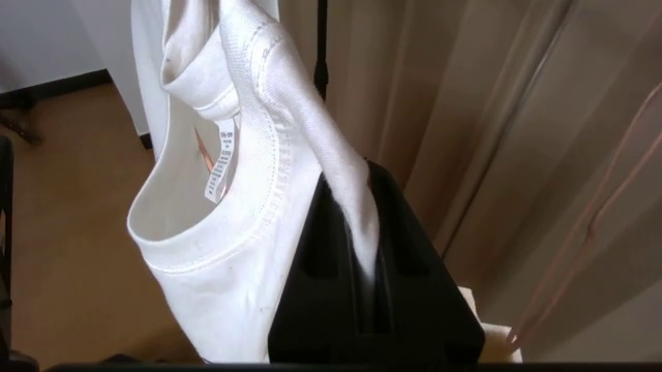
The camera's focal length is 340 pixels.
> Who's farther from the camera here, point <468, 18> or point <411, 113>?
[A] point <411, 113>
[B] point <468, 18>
A
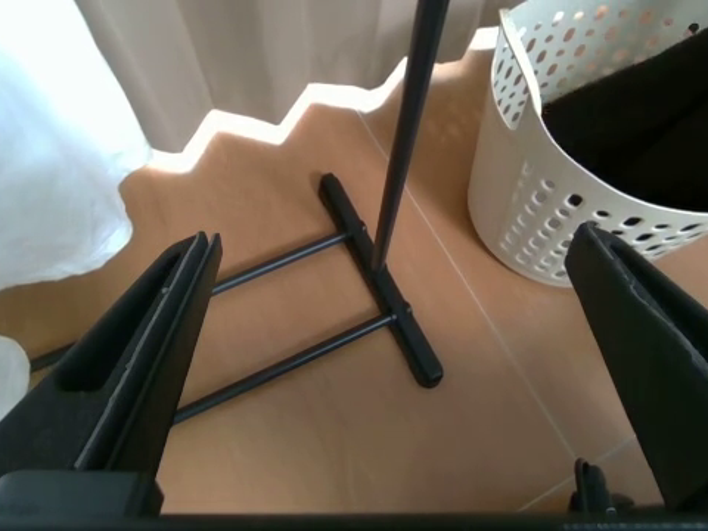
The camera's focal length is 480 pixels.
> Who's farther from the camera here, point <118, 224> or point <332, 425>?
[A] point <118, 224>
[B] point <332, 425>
B
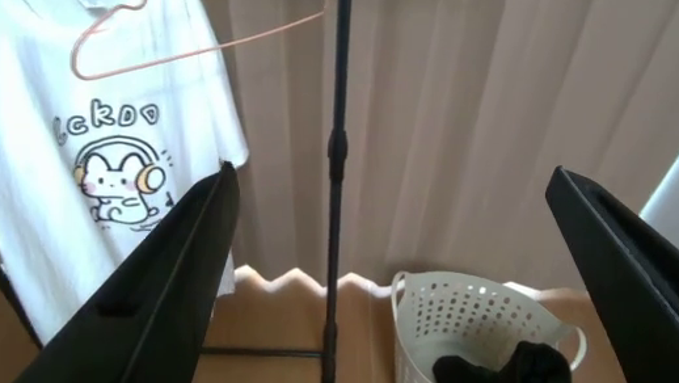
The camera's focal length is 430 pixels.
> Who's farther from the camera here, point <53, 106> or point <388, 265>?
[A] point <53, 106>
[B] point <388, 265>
B
